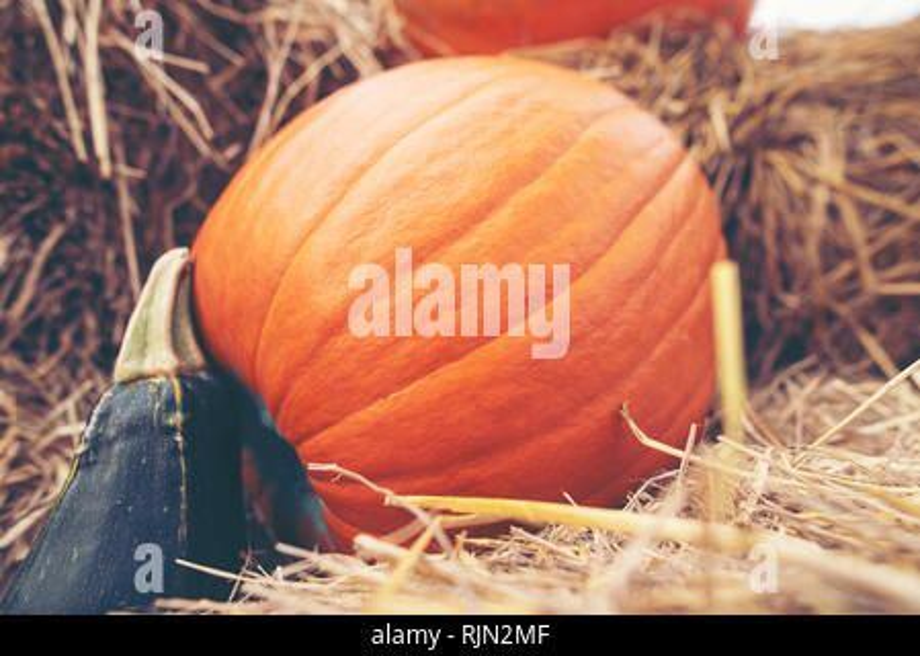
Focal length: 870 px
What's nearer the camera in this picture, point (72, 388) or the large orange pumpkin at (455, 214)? The large orange pumpkin at (455, 214), I think.
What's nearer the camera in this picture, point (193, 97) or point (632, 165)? Point (632, 165), I think.
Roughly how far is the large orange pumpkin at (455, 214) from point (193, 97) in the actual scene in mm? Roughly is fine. 293 millimetres
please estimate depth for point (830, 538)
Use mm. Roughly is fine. 377 millimetres.
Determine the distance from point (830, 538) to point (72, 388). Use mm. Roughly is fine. 485 millimetres or so.
